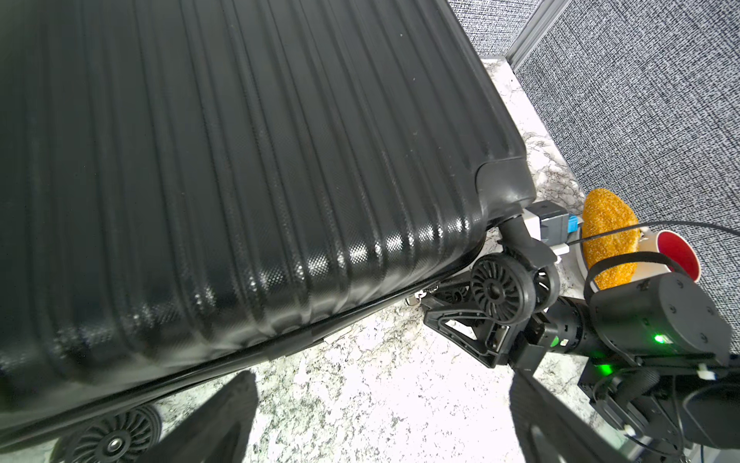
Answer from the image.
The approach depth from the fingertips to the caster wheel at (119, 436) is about 6 centimetres.
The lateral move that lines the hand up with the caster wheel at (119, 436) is 21 centimetres to the left.
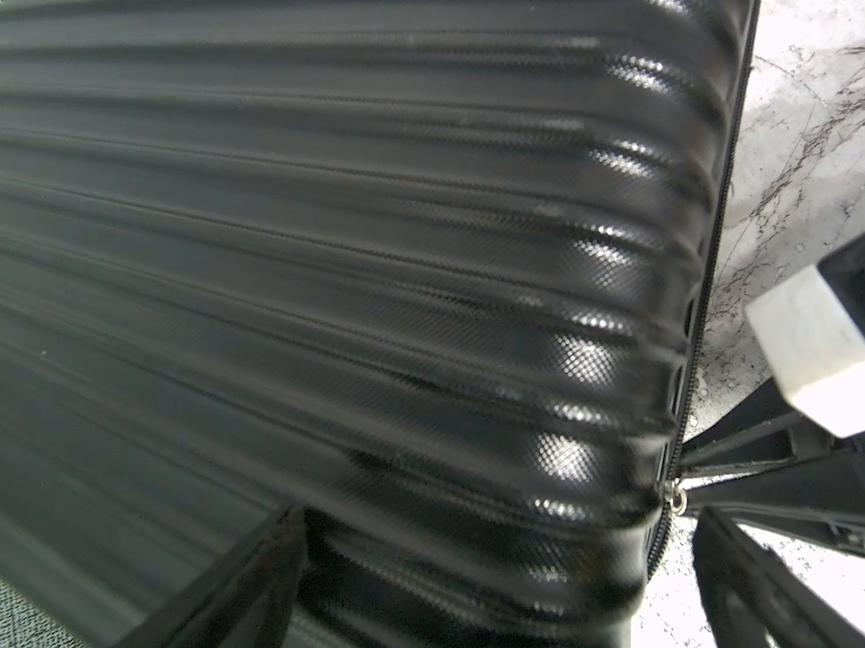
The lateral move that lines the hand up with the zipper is 4 centimetres to the right.
